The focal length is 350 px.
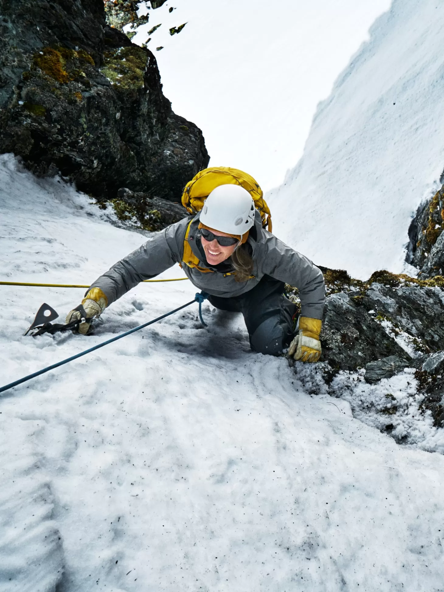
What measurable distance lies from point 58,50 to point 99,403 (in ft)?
30.3

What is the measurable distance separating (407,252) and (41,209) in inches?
483

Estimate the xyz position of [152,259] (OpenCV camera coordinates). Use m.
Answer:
(-0.66, -0.35, 3.30)

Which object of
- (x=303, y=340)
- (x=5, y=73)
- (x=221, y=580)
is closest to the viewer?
(x=221, y=580)

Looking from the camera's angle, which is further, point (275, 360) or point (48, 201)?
point (48, 201)

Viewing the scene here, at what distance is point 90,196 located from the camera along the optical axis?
8836 mm

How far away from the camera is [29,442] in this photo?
6.02 ft

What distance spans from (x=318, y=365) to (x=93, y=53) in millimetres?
9948

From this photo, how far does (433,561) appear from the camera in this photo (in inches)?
69.8

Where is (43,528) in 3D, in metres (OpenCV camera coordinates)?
(-0.78, 1.02, 1.53)

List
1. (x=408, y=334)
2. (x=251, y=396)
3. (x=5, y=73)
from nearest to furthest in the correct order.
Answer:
(x=251, y=396) → (x=408, y=334) → (x=5, y=73)

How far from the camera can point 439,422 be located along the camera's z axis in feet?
8.48

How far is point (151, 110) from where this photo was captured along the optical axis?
10.4 metres

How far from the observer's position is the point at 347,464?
2225mm

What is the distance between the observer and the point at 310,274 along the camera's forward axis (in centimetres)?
332

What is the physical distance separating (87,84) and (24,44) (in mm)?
1378

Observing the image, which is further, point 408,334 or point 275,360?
point 408,334

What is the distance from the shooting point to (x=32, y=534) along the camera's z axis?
1.50 meters

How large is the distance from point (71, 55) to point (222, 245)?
27.7ft

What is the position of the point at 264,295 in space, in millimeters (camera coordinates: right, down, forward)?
(465, -7, 3852)

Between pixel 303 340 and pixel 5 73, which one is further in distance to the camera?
pixel 5 73

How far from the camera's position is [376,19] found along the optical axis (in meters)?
25.6

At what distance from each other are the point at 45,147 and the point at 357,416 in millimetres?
8182
